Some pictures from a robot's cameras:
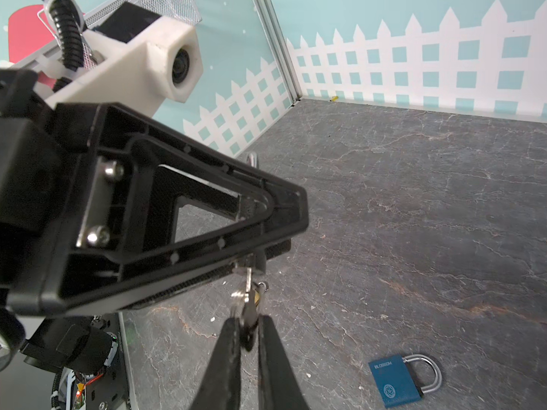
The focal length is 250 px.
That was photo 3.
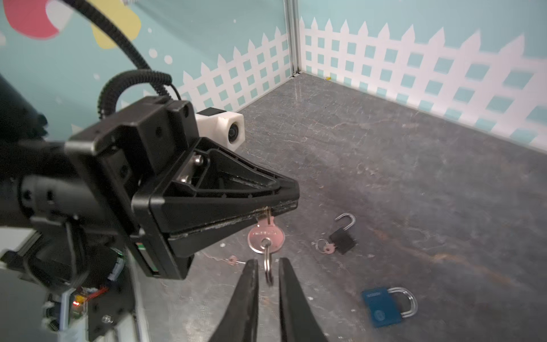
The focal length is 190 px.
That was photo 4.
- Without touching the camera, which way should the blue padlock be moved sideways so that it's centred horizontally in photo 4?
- Left.
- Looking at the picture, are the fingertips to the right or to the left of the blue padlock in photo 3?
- Left.
